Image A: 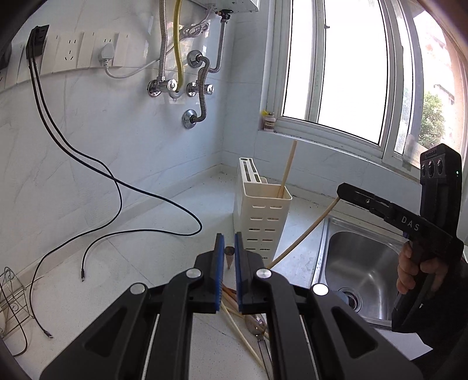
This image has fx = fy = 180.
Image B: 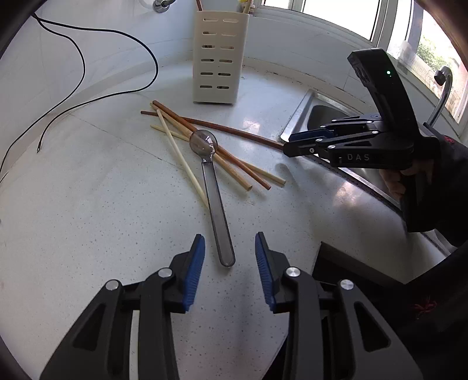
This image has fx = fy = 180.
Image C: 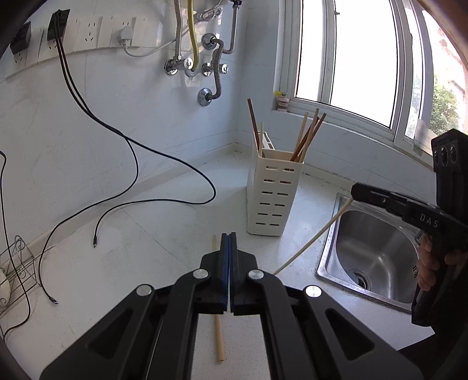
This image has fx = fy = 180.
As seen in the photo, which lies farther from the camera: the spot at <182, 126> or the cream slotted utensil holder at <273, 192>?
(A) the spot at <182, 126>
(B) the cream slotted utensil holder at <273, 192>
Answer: A
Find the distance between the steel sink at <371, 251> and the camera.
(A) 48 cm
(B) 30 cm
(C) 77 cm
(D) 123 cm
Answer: A
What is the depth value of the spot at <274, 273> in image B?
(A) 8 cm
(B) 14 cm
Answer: A
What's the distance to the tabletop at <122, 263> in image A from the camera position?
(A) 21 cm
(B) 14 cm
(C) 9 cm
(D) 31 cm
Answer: D
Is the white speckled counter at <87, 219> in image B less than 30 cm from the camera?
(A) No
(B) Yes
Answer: B
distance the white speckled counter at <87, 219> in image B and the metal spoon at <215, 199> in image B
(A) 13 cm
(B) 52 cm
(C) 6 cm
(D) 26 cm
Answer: A
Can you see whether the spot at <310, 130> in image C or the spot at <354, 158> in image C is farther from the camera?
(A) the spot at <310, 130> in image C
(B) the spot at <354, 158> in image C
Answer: B
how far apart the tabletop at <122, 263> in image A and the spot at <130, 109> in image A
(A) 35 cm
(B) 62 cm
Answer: A
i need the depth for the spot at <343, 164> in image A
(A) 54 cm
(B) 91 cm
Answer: A
